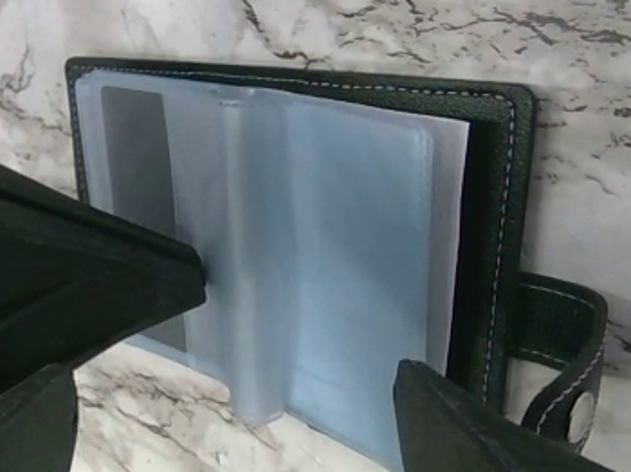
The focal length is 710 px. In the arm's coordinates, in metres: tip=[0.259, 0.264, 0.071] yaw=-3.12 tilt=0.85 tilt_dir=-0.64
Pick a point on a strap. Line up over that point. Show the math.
Strap: at (559, 316)
Spot straight below the gripper: (353, 313)
Gap right in the image ≈ 0.047 m
Gap up in the image ≈ 0.009 m
Image right, in the arm's axes = (cos(yaw), sin(yaw)) = (cos(-3.12), sin(-3.12)) = (-1.000, -0.022)
Image up, in the arm's axes = (-sin(yaw), cos(yaw)) = (0.022, -1.000)
Move = gap right × image right + gap up × image up = 0.047 × (-1.000, -0.022) + 0.009 × (0.022, -1.000) = (-0.047, -0.010) m
Target = tip + move = (0.259, 0.264) + (-0.047, -0.010) = (0.212, 0.254) m
Distance to move = √((-0.047)² + (-0.010)²) = 0.048 m
Lined up already (within 0.02 m)? 0.048 ≥ 0.02, so no
